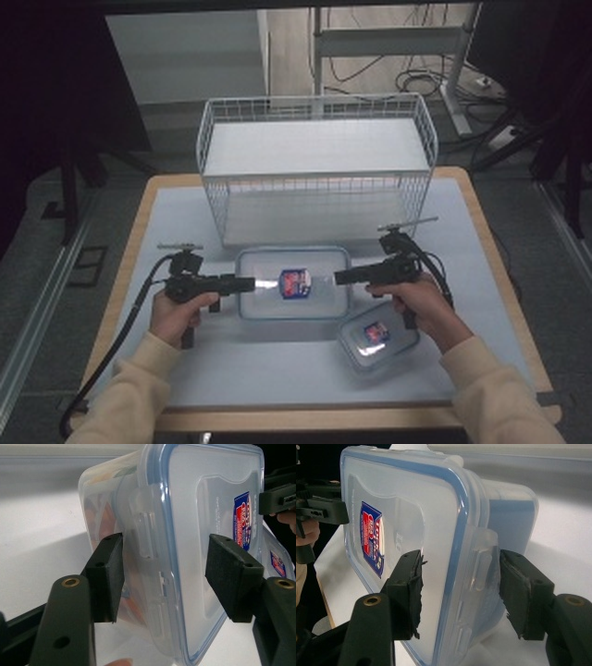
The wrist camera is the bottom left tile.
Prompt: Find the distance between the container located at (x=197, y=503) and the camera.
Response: Approximately 12.4 cm

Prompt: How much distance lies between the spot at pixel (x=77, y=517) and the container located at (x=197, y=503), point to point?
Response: Approximately 10.7 cm

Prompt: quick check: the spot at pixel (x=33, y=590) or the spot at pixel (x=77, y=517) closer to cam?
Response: The spot at pixel (x=33, y=590)

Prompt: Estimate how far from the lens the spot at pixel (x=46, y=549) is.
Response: Approximately 15.0 cm

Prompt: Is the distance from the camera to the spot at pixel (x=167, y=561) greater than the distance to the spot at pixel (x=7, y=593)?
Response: No

